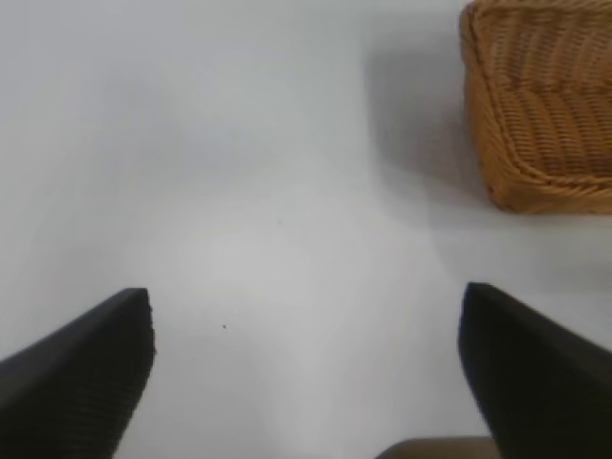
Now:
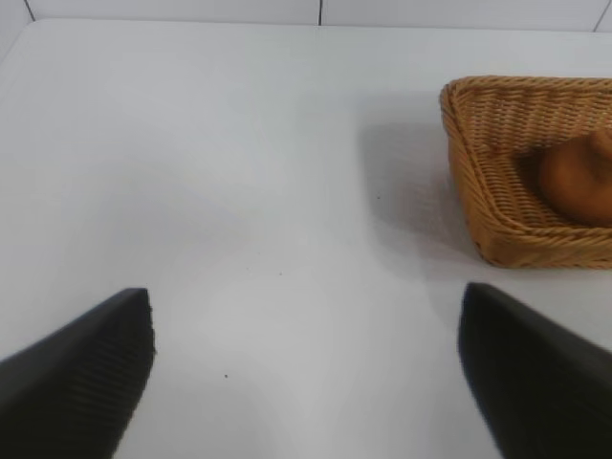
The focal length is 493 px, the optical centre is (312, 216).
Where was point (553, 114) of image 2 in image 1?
[583, 40]
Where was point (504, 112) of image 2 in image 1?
[529, 38]
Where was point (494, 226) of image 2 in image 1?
[512, 174]
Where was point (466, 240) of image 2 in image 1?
[476, 182]
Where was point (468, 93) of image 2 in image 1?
[490, 15]
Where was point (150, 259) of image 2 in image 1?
[139, 200]
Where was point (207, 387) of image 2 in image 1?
[203, 338]
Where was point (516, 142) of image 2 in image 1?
[539, 73]
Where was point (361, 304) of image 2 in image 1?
[364, 251]
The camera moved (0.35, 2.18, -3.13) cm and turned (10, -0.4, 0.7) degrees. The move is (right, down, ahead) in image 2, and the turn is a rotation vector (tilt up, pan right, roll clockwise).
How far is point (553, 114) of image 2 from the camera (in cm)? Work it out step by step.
In image 1: (583, 40)
Lens distortion: small
Without the rotation = (583, 40) rotated by (-10, 0.4, -0.7) degrees = (573, 129)
Disparity in x = 573 - 553 = 20 px
Pixels from centre = 573 - 312 = 261 px
Depth = (focal length * move right - pixels from centre * move ahead) / disparity = (493 * 0.35 - 261 * (-3.13)) / 20 = (172.55 - (-816.93)) / 20 = 989.48 / 20 = 49.5 cm
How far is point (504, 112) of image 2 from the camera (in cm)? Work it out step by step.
In image 1: (529, 38)
Lens distortion: small
Without the rotation = (529, 38) rotated by (-10, 0.4, -0.7) degrees = (521, 128)
Disparity in x = 521 - 504 = 17 px
Pixels from centre = 521 - 312 = 209 px
Depth = (focal length * move right - pixels from centre * move ahead) / disparity = (493 * 0.35 - 209 * (-3.13)) / 17 = (172.55 - (-654.17)) / 17 = 826.72 / 17 = 48.6 cm
